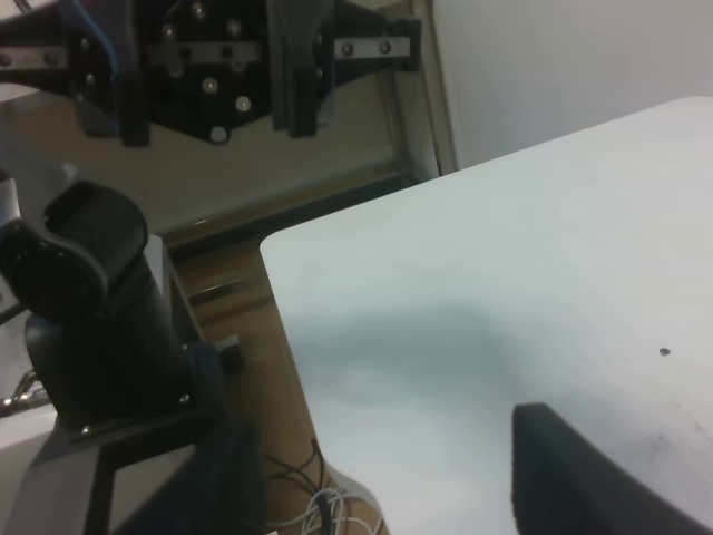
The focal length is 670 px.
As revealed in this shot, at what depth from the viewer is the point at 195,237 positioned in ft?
7.475

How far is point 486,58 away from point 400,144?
0.770 metres

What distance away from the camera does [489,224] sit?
0.710 meters

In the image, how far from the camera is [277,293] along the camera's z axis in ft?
2.214

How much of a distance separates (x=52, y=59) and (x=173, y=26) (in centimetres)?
5.9

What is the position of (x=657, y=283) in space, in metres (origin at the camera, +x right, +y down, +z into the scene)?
(0.248, 0.010, 0.553)

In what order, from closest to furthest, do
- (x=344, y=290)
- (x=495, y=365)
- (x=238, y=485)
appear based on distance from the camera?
1. (x=238, y=485)
2. (x=495, y=365)
3. (x=344, y=290)

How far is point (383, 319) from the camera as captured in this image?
23.36 inches

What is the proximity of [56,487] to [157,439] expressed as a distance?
0.218 feet

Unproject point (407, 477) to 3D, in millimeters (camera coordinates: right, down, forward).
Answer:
(34, 131, 428)

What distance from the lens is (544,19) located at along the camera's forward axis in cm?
116.9

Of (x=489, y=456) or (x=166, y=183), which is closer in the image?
(x=489, y=456)

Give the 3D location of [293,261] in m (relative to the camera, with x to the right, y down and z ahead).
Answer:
(-0.066, -0.012, 0.732)

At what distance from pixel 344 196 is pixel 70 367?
1.906 m

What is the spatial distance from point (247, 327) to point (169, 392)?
1.637m

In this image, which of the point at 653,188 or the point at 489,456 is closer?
the point at 489,456

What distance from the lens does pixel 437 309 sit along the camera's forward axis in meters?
0.590

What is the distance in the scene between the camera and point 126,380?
0.439 meters

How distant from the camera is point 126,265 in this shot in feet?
1.376

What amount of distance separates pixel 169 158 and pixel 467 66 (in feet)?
3.398

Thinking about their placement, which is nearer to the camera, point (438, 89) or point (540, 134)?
point (540, 134)

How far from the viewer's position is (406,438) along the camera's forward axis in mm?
458

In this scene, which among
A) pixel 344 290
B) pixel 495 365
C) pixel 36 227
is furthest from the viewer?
pixel 344 290
